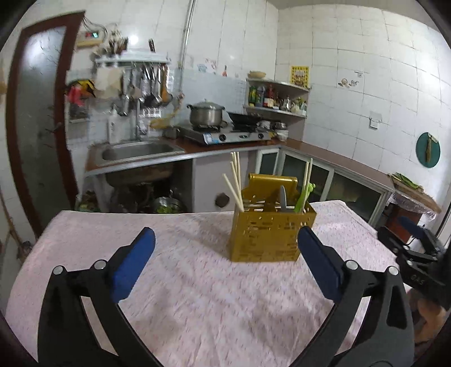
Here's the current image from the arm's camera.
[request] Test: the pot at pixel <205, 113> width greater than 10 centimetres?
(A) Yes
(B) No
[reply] (A) Yes
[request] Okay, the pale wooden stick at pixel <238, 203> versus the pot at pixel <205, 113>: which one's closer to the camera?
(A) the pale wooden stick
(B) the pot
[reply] (A) the pale wooden stick
